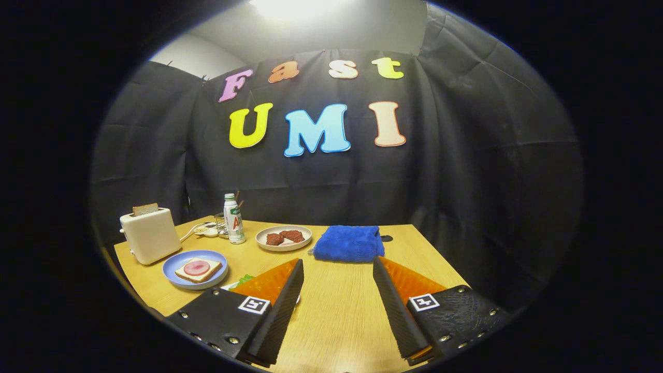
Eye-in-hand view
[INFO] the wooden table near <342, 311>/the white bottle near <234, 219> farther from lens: white bottle
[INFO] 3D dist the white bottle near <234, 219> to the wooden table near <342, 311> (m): 0.491
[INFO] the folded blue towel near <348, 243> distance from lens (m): 0.446
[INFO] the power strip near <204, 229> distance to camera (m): 0.586
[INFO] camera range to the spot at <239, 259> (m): 0.422
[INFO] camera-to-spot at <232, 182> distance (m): 0.876
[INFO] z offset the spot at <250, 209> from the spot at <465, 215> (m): 0.280
